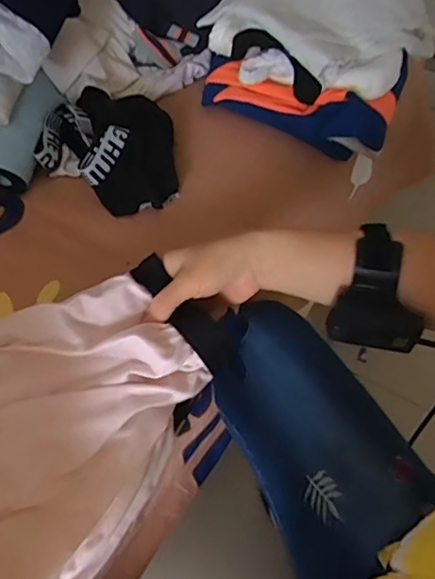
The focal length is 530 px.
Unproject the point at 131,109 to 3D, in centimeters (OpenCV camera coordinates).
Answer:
(-10.1, -21.1, 61.6)

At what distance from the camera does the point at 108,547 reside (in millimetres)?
462

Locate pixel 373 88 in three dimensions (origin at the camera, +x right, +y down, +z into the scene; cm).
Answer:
(19.2, -25.0, 66.2)

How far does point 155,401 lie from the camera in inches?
17.28

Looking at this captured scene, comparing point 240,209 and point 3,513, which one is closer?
point 3,513

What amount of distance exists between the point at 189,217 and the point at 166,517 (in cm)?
36.9

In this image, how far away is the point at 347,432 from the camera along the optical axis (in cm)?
53.3

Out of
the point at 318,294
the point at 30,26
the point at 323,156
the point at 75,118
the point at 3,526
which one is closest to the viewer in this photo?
the point at 3,526

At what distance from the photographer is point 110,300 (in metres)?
0.445

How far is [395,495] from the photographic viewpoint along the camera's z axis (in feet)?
1.676

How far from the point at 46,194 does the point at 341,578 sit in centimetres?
48.4

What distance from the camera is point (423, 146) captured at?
0.944 m

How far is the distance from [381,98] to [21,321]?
51.6 cm

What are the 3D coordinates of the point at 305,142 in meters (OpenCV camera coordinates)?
(0.111, -0.187, 0.679)

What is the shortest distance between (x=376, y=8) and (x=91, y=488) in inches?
25.12

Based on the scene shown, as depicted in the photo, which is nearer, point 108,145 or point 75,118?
point 108,145

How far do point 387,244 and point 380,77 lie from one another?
1.047 ft

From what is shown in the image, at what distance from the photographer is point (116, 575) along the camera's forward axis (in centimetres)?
63.3

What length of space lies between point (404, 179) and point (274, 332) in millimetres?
564

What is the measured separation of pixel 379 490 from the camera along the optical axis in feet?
1.675

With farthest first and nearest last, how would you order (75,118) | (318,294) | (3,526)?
(75,118), (318,294), (3,526)

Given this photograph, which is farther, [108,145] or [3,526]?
[108,145]

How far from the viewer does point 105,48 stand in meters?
0.682
